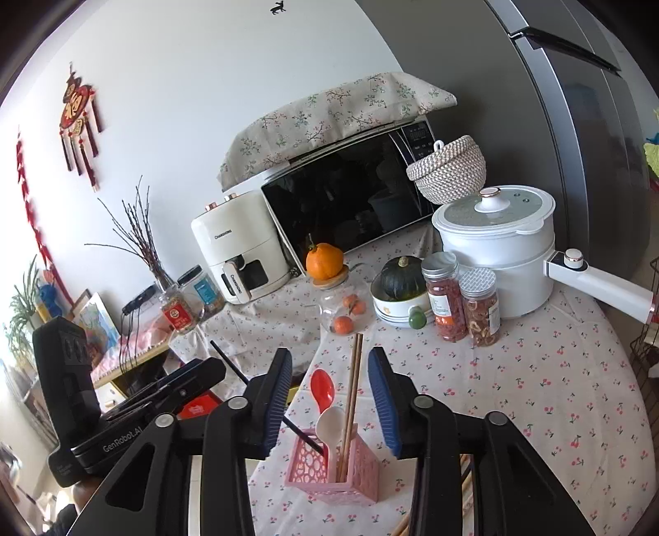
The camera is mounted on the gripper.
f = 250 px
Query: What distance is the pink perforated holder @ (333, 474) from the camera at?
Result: 23.3 centimetres
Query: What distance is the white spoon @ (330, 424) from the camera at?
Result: 23.2 centimetres
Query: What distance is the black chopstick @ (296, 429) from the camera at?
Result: 26.1 centimetres
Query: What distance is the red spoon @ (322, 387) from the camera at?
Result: 25.3 centimetres
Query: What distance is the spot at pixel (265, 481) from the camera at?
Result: 30.7 centimetres
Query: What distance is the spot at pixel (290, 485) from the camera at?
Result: 20.2 centimetres
